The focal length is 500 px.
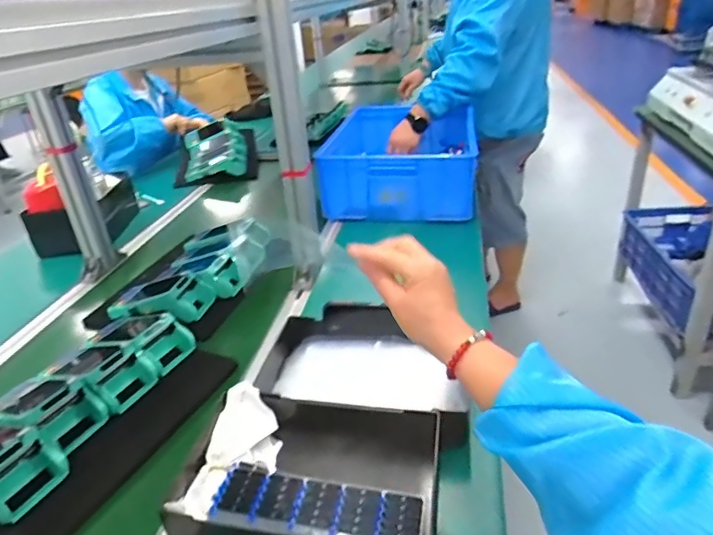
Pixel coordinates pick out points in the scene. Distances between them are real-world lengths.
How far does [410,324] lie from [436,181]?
637 millimetres

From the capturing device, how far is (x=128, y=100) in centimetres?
162.8

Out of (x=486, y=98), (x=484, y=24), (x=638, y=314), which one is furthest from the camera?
(x=638, y=314)

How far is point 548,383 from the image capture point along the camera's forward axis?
0.38 meters

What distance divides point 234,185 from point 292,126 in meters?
0.71

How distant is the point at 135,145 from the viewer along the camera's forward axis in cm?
150.7

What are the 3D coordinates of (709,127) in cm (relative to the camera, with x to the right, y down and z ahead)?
(88.5, -35.2, 127.6)

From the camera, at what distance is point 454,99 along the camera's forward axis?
4.435ft

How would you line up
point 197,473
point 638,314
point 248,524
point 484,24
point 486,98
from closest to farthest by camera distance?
point 248,524 < point 197,473 < point 484,24 < point 486,98 < point 638,314

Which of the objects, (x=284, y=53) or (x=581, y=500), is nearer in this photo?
(x=581, y=500)

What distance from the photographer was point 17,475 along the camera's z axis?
540 millimetres

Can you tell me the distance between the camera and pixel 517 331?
2.06 m

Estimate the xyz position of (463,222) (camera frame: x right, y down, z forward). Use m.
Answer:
(0.228, -0.097, 1.079)

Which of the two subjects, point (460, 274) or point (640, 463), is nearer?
point (640, 463)

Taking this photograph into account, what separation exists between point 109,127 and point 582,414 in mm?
1537

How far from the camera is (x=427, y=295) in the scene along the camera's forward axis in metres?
0.44

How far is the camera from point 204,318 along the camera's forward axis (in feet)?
2.72

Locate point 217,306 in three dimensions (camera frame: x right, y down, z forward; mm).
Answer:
(-239, 66, 854)

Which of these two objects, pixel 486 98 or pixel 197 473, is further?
pixel 486 98

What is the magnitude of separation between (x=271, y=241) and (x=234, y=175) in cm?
57.6

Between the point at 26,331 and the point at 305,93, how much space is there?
7.018ft

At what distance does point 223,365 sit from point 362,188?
52.9 centimetres

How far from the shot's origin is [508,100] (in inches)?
57.23
